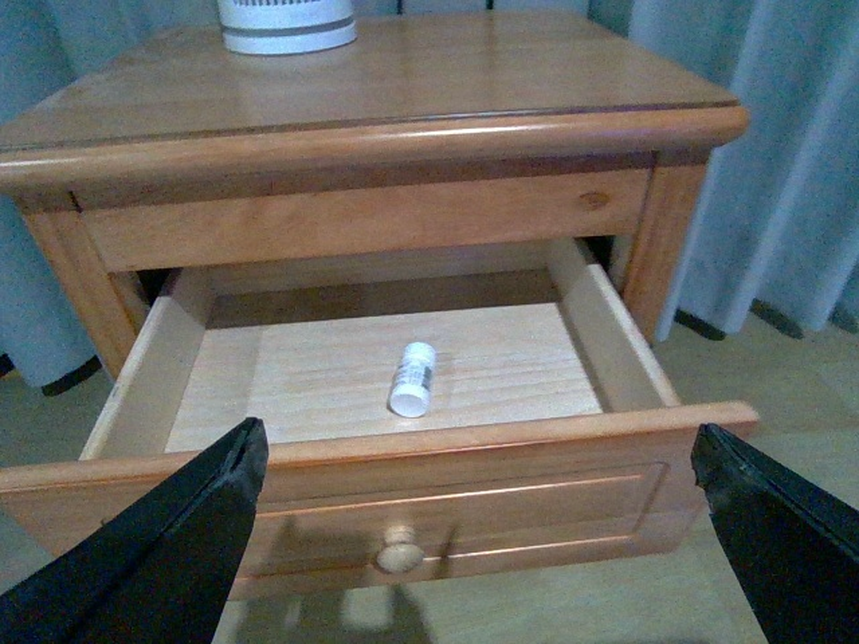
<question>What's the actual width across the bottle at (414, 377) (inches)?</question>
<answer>1.0 inches</answer>
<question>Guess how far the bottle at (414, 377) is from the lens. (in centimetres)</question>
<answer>40.2 centimetres</answer>
